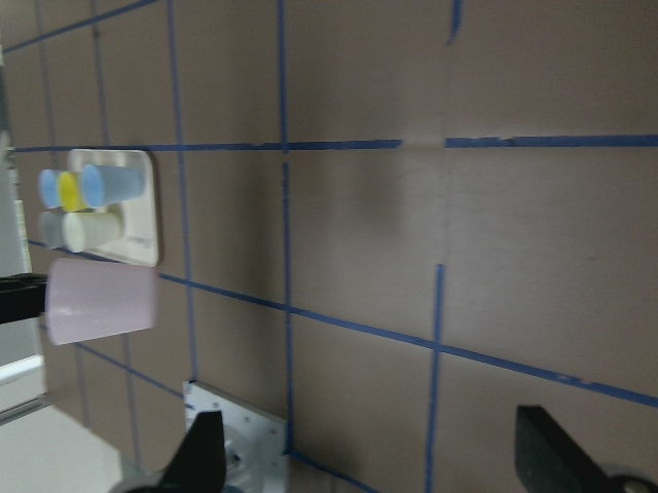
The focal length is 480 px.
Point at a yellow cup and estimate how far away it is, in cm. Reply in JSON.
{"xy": [69, 184], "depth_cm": 90.0}
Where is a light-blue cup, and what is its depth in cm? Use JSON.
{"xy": [108, 185], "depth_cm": 83.0}
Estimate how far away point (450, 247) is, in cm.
53.9
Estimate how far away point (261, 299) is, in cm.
74.9
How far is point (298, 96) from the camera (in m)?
0.629
